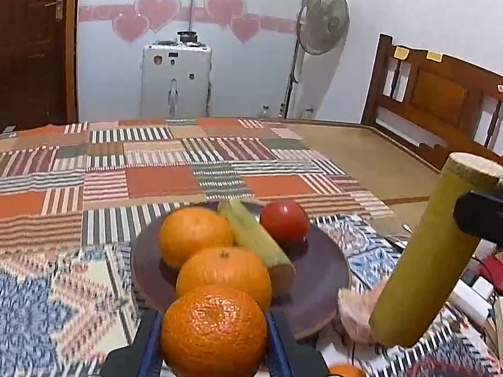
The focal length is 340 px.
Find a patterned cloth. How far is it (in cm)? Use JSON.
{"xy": [83, 184], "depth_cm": 82.1}
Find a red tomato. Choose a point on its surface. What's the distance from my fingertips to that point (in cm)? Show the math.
Where the fingertips would meet: pixel (215, 322), depth ≈ 13.1 cm
Red tomato: pixel (284, 219), depth ≈ 31.9 cm
Forward = object depth − fingertip depth = 31.9 − 13.1 = 18.8 cm
Right of the fingertips ≈ 6.5 cm
Down from the fingertips ≈ -4.8 cm
Total distance = √(forward² + right² + down²) = √(18.8² + 6.5² + (-4.8)²) = 20.5 cm
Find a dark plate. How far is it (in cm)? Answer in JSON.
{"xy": [321, 267], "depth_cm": 31.3}
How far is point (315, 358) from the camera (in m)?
0.09
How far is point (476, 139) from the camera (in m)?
1.07
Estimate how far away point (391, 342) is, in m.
0.16
